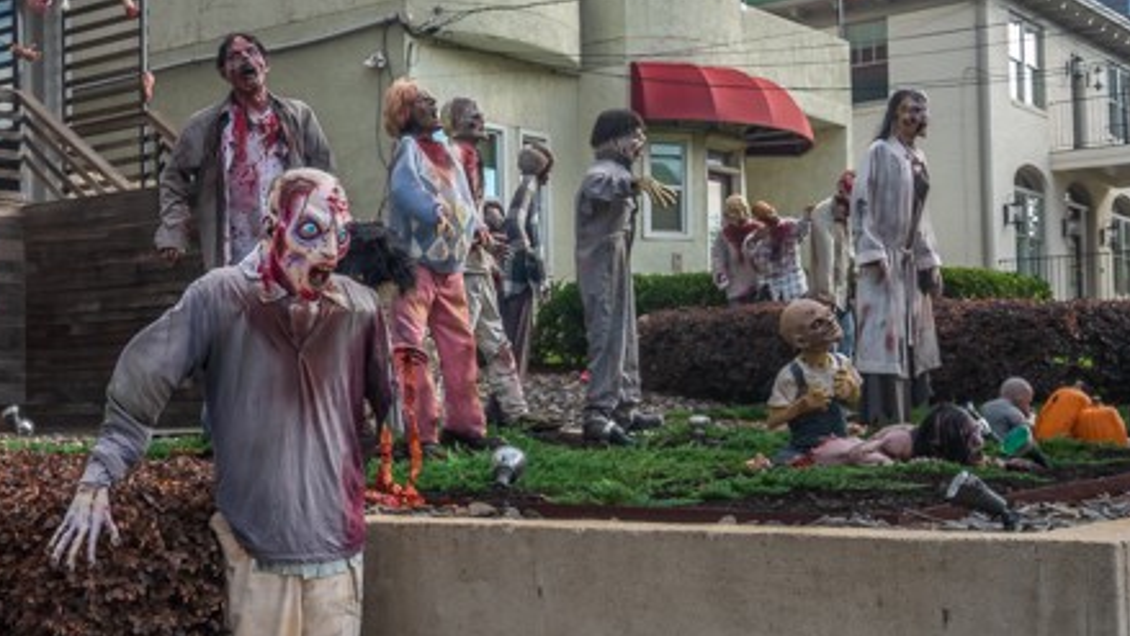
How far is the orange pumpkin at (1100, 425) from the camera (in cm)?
895.3
